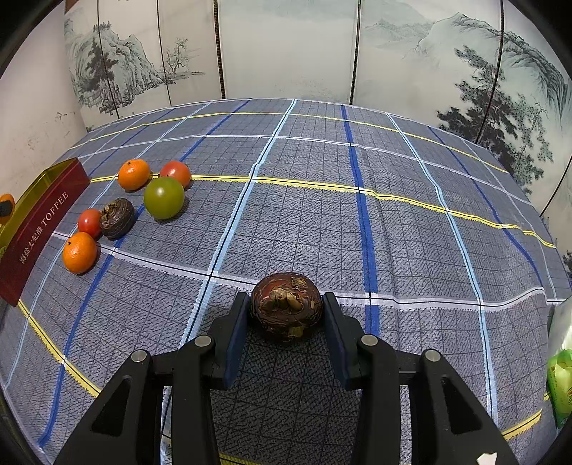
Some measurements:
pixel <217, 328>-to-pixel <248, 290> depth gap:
4.8 cm.
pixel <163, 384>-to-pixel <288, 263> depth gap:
8.2 cm.
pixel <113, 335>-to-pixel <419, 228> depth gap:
5.8 cm.
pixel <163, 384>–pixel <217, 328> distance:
3.4 cm.
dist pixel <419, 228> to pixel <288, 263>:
11.8 cm.
